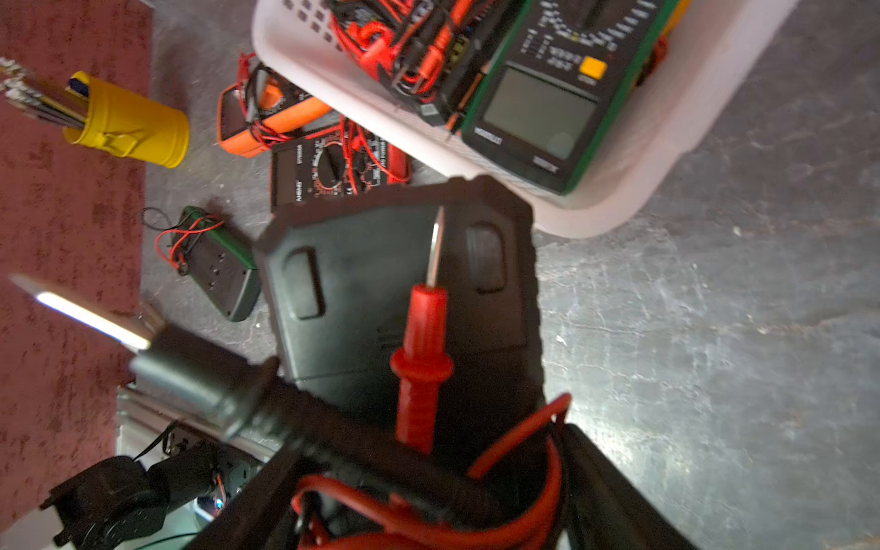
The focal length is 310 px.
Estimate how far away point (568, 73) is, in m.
0.186
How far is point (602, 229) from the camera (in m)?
0.157
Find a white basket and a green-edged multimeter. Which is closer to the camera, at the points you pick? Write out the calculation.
White basket: at (725, 31), depth ≈ 13.7 cm
Green-edged multimeter: at (554, 90), depth ≈ 19.2 cm
Comparison: 13.7 < 19.2
Closer to the camera: white basket
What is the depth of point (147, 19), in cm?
61.2
